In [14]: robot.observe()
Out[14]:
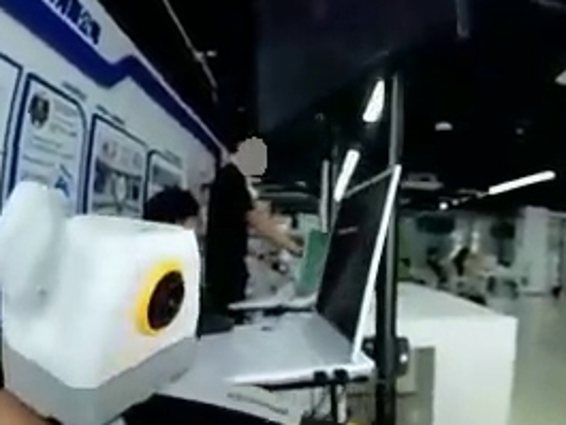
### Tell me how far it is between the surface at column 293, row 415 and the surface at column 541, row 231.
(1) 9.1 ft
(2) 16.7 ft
2

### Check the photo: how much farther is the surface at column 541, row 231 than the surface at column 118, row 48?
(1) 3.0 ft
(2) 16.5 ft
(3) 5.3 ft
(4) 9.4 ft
3

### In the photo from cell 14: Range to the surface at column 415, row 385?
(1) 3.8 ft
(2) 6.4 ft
2

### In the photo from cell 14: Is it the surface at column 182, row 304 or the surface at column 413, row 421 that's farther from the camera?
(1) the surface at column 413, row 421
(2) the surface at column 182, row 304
1

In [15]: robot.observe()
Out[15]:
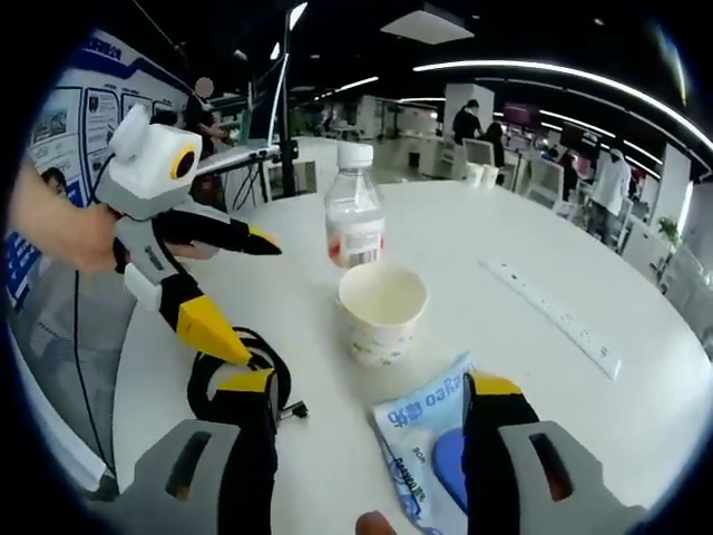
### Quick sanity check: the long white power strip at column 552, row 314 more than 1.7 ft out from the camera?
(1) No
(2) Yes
1

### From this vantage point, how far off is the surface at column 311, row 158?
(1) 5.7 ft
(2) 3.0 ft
1

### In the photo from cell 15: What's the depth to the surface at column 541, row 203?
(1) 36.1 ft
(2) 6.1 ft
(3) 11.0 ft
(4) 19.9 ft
2

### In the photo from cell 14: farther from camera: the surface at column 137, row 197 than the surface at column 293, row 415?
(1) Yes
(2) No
1

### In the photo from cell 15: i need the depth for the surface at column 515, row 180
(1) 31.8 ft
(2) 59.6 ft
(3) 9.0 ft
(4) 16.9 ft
3

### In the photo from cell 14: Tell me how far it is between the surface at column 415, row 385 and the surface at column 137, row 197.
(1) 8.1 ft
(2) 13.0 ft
1

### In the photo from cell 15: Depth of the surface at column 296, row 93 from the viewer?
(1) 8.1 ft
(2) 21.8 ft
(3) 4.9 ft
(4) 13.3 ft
4

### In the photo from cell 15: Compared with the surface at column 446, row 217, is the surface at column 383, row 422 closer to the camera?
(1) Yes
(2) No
1

